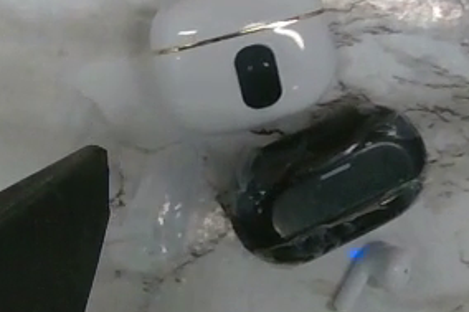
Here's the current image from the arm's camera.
[request] how wide the black oval charging case at (326, 180) is in centimeters?
[reply] Approx. 4 centimeters
[request] Distance between the white earbud case at (243, 48) and the black oval charging case at (326, 180) please
(Unit: centimeters)
[reply] Approx. 5 centimeters
[request] Whats the length of the black oval charging case at (326, 180)
(Unit: centimeters)
[reply] Approx. 7 centimeters
